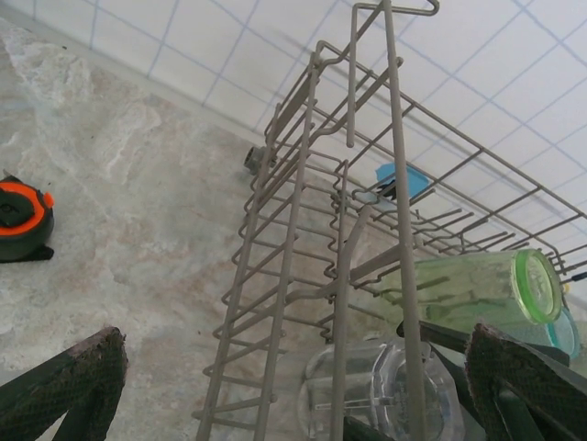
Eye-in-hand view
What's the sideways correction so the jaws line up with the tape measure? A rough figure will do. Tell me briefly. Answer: From here, 19 centimetres to the left.
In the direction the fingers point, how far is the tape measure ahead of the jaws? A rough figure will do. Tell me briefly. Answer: About 16 centimetres along the axis.
